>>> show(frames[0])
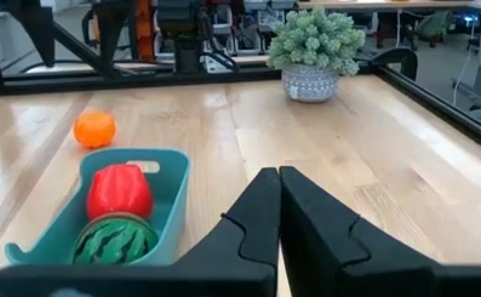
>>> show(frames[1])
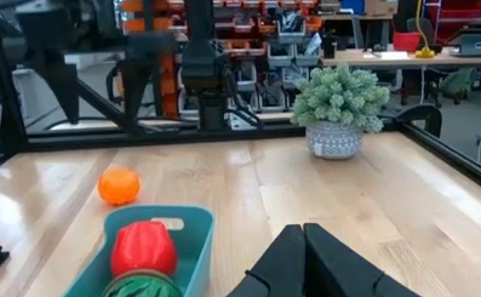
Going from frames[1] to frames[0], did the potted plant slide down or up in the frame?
Up.
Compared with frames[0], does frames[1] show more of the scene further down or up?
Up.
